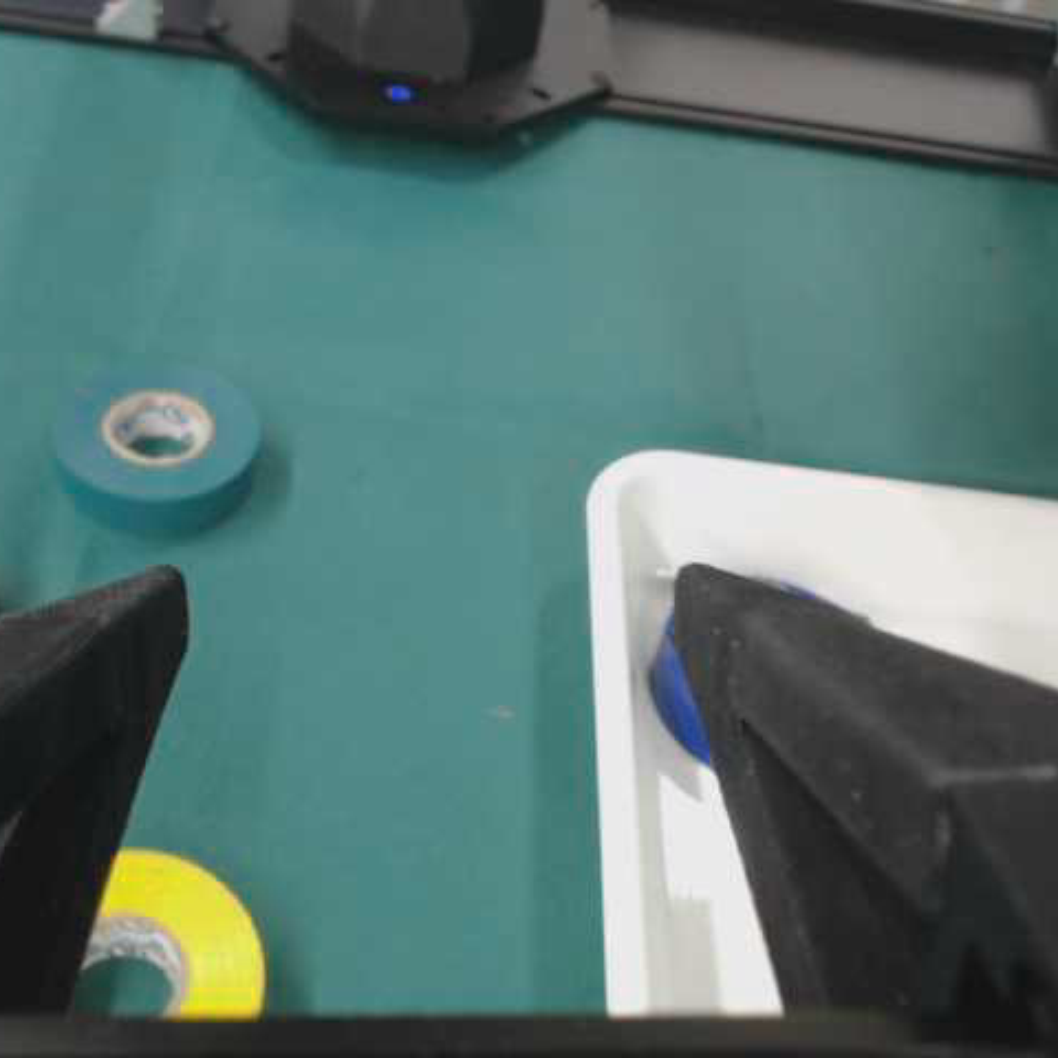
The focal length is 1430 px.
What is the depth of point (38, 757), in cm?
11.3
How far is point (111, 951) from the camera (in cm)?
36.9
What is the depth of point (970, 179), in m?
0.719
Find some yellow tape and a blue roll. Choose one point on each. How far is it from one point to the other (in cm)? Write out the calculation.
Yellow tape: at (170, 915), depth: about 36.5 cm
Blue roll: at (157, 441), depth: about 50.5 cm
Gap in the image plane: about 13.5 cm
Depth gap = 50.5 - 36.5 = 14.0 cm
Total distance = sqrt(gap in the image plane^2 + depth gap^2) = sqrt(13.5^2 + 14.0^2) = 19.4 cm
